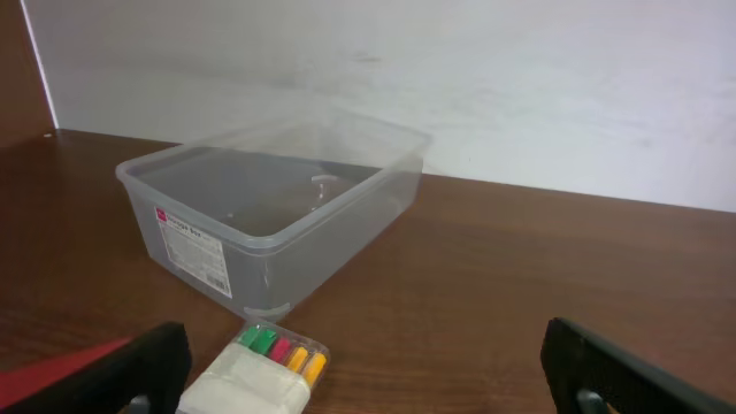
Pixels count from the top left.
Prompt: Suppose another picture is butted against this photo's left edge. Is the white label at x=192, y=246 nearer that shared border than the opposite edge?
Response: yes

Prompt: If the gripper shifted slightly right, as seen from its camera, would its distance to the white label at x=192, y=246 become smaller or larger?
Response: larger

